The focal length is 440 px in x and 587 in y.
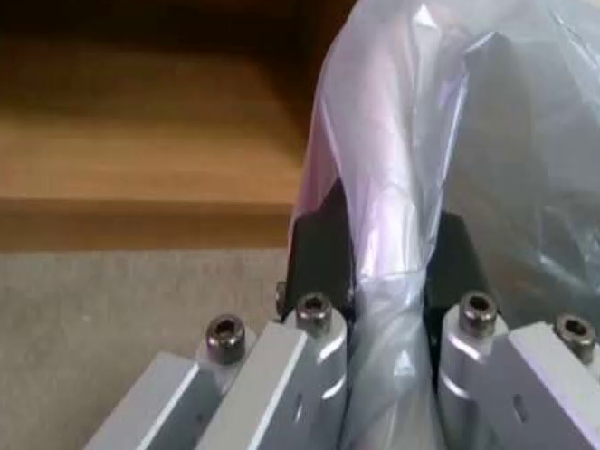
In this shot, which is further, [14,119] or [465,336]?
[14,119]

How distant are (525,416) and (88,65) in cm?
54.5

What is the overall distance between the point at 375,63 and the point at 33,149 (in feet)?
1.36

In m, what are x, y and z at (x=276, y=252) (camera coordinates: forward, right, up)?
(0.517, -0.026, -0.023)

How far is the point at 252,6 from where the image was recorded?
0.65m

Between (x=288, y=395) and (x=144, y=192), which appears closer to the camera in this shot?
(x=288, y=395)

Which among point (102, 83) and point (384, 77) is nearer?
point (384, 77)

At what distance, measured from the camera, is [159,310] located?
0.45m

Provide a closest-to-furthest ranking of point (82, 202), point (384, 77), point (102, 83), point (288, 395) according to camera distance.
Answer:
point (288, 395) < point (384, 77) < point (82, 202) < point (102, 83)

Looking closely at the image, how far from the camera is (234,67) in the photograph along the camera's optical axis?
1.872ft

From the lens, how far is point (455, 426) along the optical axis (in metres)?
0.10

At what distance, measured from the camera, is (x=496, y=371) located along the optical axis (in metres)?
0.09

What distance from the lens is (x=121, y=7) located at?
1.926ft

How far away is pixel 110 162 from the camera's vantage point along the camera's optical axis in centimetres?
44.6

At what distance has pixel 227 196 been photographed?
454 mm

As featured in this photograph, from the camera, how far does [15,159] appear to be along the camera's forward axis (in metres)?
0.42

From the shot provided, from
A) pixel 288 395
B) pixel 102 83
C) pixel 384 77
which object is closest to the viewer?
pixel 288 395

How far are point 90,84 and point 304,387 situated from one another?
0.49m

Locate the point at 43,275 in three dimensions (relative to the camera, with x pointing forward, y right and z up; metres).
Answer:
(0.448, -0.248, -0.036)

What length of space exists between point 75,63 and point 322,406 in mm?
518

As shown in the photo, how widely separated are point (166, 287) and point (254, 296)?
0.295 feet

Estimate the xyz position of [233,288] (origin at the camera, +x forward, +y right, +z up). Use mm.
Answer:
(483, -70, -50)

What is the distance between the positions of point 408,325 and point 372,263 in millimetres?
14
